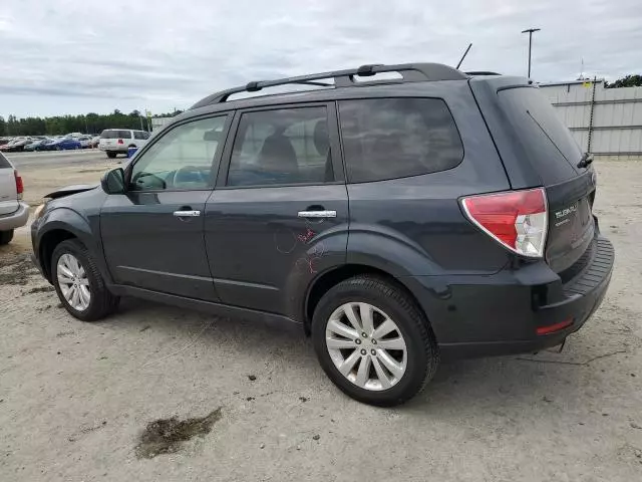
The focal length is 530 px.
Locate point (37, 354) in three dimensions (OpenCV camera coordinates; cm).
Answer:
(-211, 85, 397)

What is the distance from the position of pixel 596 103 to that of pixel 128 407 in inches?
750

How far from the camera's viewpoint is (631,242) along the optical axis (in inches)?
253

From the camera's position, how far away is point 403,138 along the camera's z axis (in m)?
2.89

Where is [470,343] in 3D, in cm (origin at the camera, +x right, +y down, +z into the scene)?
(76, 52, 271)

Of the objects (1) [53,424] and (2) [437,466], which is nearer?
(2) [437,466]

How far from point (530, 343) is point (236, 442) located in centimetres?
158

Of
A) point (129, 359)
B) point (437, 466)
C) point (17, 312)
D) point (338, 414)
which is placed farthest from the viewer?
point (17, 312)

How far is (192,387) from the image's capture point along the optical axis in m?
3.39

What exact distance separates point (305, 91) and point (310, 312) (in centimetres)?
138

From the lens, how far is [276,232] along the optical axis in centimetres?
321

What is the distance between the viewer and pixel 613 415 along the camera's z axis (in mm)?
2854

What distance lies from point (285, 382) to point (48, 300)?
304 cm

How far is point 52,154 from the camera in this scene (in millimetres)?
45406

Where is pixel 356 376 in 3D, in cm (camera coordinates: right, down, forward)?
(21, 78, 308)

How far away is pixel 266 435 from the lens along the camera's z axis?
284 centimetres

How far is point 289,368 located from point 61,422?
140 cm

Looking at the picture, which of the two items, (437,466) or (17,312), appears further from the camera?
(17,312)

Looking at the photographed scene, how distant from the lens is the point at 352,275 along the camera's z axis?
121 inches

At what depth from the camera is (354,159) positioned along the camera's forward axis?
9.93 feet

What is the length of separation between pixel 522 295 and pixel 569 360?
1.27m

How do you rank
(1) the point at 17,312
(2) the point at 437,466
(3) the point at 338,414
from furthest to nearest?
(1) the point at 17,312 → (3) the point at 338,414 → (2) the point at 437,466
